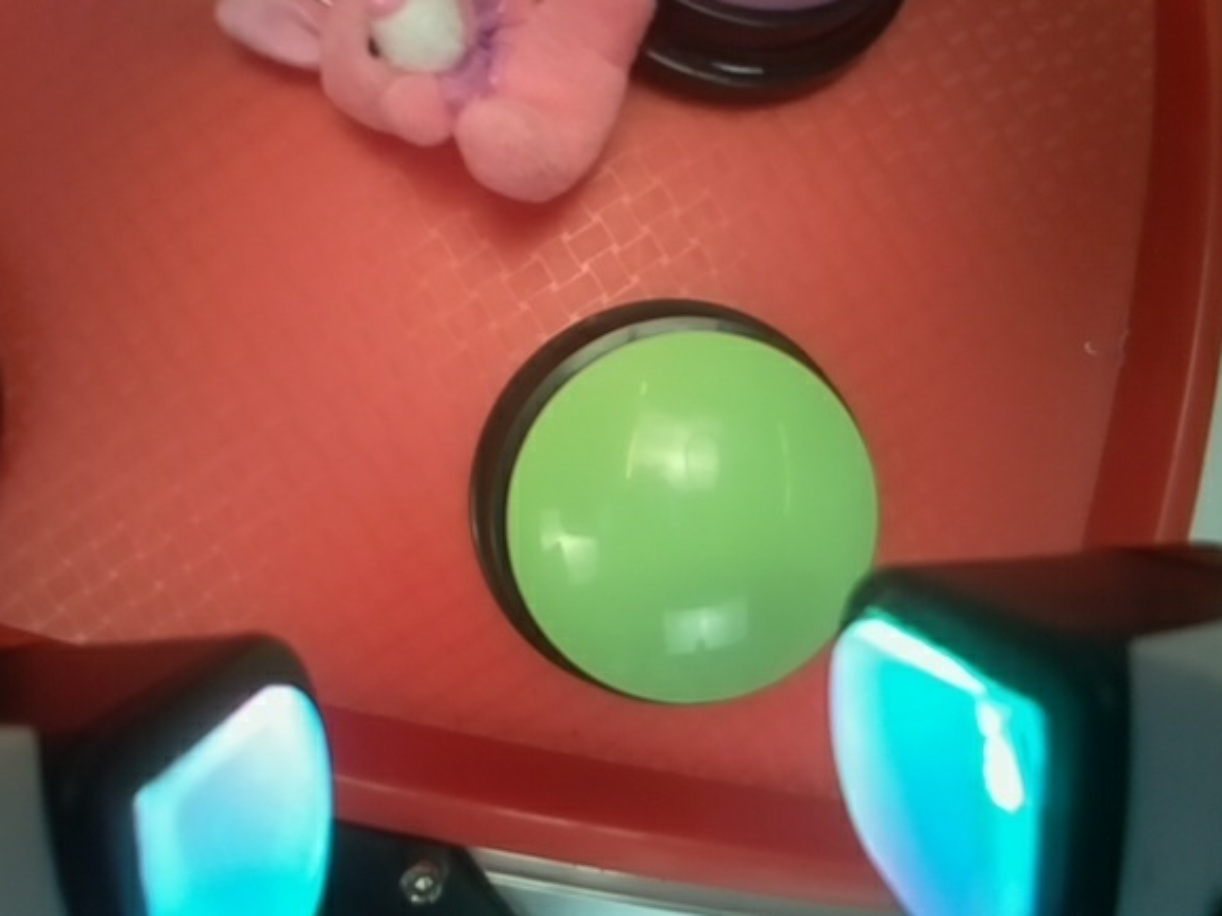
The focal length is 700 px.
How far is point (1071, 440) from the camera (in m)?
0.172
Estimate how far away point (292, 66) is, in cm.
15.3
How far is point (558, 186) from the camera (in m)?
0.133
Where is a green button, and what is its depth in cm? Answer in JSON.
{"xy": [693, 501], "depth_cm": 12.8}
